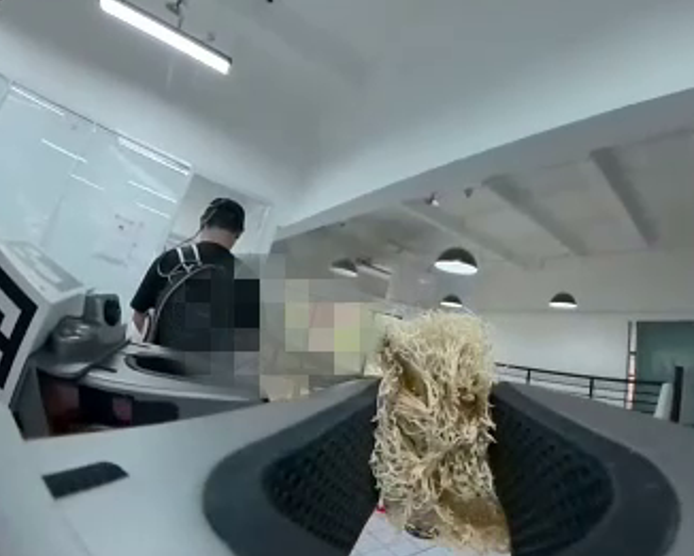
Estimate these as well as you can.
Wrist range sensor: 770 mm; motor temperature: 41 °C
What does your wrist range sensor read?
The wrist range sensor reads 770 mm.
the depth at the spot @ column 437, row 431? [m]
0.10
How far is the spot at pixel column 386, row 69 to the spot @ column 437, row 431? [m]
3.03
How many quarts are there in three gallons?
12 quarts
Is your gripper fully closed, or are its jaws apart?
The jaws are apart, with a stringy clump between them.
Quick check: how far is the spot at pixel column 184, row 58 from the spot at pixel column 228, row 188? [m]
1.34
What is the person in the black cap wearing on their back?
The person has a dark backpack on their back.
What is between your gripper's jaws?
A clump of pale, stringy, straw-like material
